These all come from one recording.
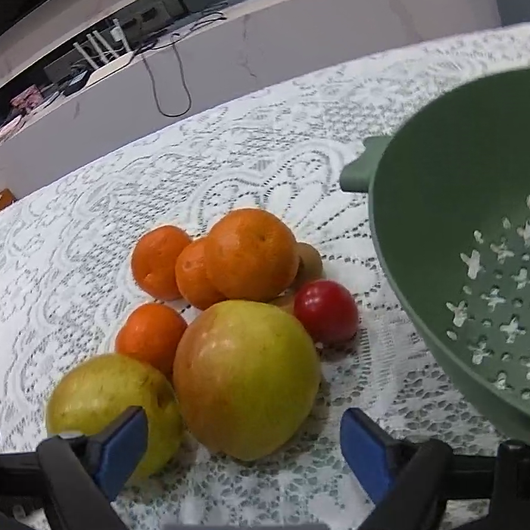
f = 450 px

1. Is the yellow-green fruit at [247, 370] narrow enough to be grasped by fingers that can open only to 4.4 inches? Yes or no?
yes
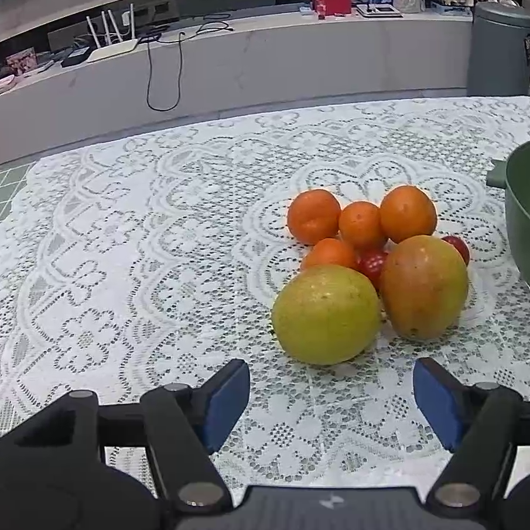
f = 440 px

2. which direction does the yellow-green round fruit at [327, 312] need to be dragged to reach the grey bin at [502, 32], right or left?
right
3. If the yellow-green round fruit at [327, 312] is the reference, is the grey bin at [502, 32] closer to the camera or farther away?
farther
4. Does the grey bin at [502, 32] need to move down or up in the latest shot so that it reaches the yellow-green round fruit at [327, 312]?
down
